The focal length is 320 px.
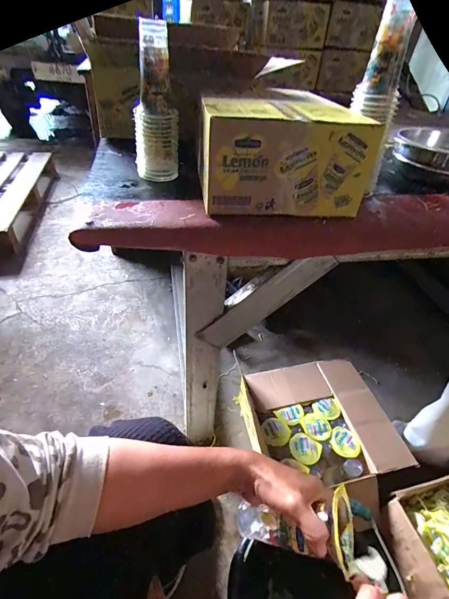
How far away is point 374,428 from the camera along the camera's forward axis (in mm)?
820

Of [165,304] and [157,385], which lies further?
[165,304]

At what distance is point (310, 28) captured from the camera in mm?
1195

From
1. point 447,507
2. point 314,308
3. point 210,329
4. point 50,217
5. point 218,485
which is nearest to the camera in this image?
point 218,485

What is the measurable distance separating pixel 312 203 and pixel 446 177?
0.359 meters

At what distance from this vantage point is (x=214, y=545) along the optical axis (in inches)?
28.42

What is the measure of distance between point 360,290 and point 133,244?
2.876ft

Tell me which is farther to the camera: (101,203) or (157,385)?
(157,385)

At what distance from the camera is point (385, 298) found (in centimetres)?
106.7

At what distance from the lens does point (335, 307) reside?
3.713ft

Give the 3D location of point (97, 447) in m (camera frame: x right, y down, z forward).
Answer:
(-0.133, 0.154, 0.331)

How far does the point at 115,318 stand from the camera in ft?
3.970

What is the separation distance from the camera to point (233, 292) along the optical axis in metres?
0.615

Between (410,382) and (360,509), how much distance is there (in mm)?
644

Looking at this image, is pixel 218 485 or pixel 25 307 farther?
pixel 25 307

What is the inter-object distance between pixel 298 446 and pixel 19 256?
50.59 inches

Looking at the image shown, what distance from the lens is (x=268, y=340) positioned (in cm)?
118.4

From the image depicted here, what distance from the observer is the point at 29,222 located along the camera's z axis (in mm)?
1528

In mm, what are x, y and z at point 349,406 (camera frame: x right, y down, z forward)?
(339, 290, 867)

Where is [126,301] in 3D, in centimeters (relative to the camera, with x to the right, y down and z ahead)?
(-39.3, 1.0, 128.0)

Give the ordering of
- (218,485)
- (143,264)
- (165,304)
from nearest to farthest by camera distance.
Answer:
(218,485), (165,304), (143,264)

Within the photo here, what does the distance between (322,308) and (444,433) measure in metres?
0.509

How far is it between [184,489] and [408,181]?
0.702 metres
